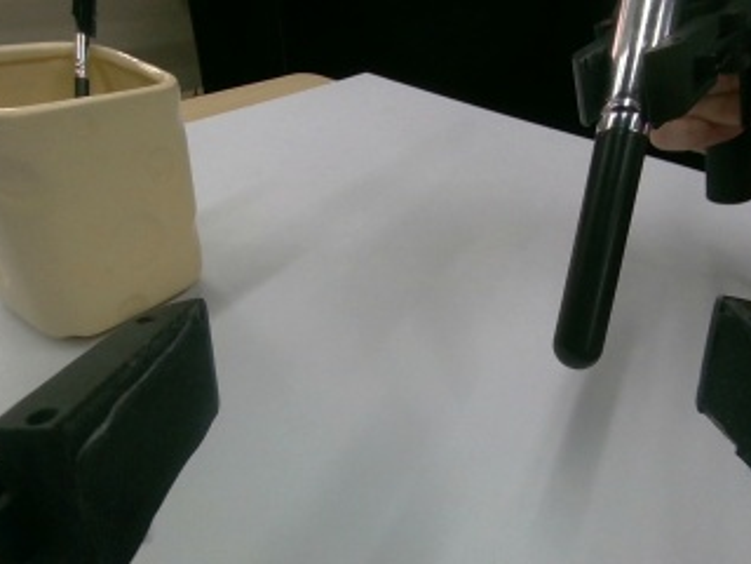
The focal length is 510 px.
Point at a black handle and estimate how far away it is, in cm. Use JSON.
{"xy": [623, 144], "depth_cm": 16.0}
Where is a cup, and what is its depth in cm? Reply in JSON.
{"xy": [62, 170], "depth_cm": 18.4}
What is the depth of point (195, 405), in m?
0.083
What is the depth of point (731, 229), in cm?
41.2
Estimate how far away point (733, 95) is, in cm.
21.9
